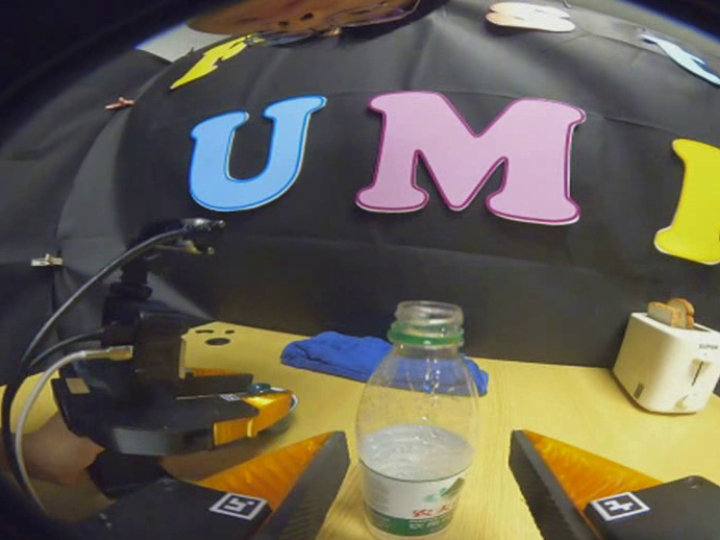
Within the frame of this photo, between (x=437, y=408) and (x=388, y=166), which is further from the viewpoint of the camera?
(x=388, y=166)

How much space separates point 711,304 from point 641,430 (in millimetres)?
457

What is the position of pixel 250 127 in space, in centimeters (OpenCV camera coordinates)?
(-26.8, -37.6, 68.0)

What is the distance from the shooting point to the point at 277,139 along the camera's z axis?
66.8 cm

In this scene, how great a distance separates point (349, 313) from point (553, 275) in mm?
436

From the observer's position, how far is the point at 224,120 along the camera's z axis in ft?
2.21

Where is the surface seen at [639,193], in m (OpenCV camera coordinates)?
(0.531, -0.204, 0.472)

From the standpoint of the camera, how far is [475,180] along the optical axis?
0.57 metres

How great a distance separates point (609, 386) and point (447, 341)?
58.8cm

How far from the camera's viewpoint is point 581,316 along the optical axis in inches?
22.30

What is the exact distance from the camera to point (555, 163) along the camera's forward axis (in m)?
0.52

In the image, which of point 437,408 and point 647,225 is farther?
point 647,225

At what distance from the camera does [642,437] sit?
0.29 metres

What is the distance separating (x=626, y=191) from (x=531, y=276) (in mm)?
290

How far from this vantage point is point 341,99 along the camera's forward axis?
24.53 inches

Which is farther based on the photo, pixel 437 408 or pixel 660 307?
pixel 660 307

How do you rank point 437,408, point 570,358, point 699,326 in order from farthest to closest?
point 570,358, point 699,326, point 437,408

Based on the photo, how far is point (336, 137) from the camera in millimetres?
638

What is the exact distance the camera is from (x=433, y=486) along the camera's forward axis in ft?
0.47

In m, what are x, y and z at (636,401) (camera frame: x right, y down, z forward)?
(0.487, 0.256, 0.395)

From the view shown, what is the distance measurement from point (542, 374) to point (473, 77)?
0.70 m

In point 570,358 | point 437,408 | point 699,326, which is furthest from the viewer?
point 570,358

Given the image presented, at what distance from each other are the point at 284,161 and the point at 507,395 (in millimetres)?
680
